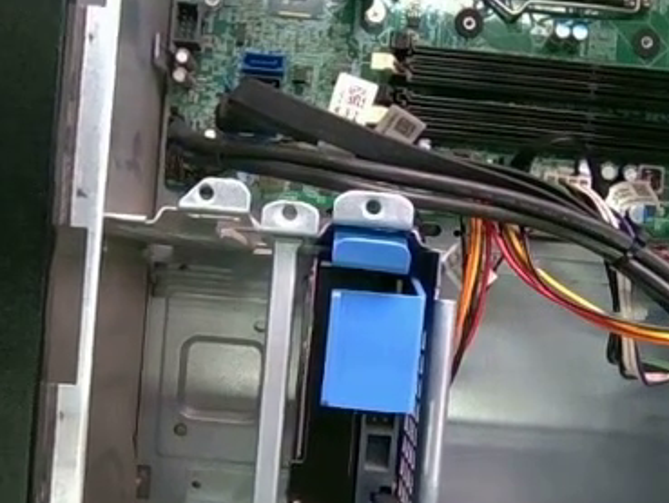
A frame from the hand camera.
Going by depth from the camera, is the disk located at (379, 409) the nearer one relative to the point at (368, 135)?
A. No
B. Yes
B. Yes
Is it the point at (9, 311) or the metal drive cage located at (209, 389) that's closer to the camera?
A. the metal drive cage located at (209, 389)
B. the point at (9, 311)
B. the point at (9, 311)
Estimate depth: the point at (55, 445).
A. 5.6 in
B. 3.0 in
A. 5.6 in
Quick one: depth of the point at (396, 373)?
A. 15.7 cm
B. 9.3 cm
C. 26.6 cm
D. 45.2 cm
A. 15.7 cm
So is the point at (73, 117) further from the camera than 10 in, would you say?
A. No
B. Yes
A. No
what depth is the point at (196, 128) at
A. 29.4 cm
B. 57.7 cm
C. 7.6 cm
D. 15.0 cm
A. 29.4 cm
